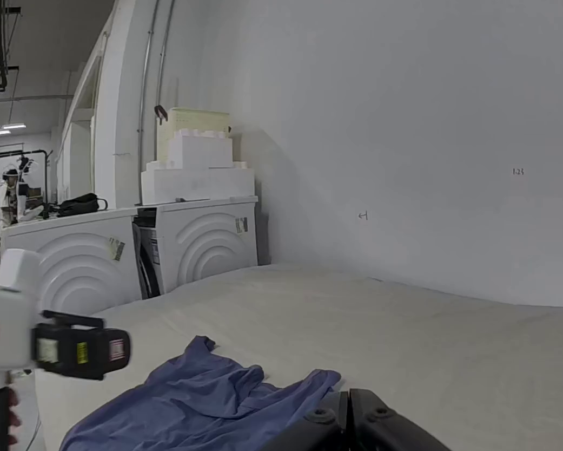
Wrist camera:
Question: Calculate the distance from the surface at (205, 125) to the surface at (425, 278). Reply in plain English.
Answer: The distance from the surface at (205, 125) to the surface at (425, 278) is 135.6 cm.

Question: camera to the surface at (139, 360) distance pls
Reply in plain English.
Answer: From where the picture was taken, the surface at (139, 360) is about 65.2 cm away.

Question: How much distance separates the camera from the surface at (200, 211)? Reply in plain English.
Answer: Looking through the camera, the surface at (200, 211) is about 140.8 cm away.

